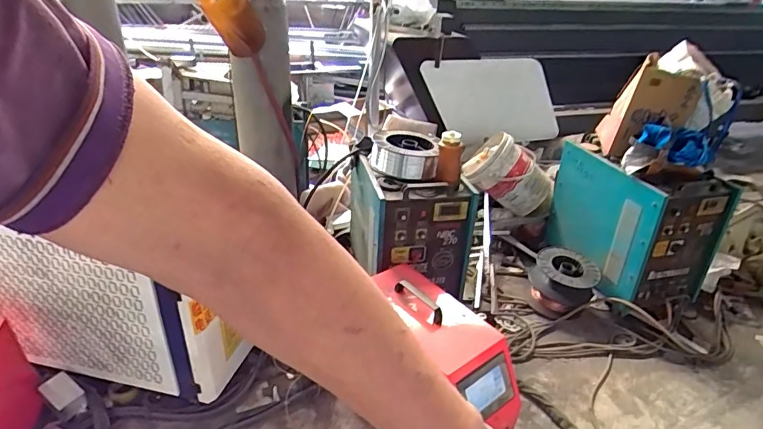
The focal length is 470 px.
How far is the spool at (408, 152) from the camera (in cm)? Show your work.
Edge pixels: (368, 158), (438, 158)
Actual size ≈ 26.8 cm
Apparent size = 438 − 368 = 70 px
Distance from the camera = focal length × actual size ÷ apparent size = 470 × 26.8 ÷ 70 = 179.9 cm
